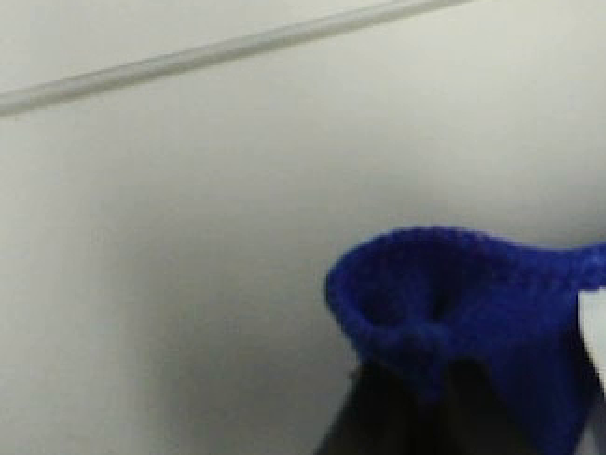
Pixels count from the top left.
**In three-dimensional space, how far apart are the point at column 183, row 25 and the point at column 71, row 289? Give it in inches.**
2.2

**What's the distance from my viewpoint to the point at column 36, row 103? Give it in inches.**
7.0

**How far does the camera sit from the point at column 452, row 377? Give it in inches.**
4.3

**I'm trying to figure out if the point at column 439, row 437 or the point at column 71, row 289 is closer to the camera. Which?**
point at column 439, row 437

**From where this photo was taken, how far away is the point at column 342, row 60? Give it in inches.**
7.3

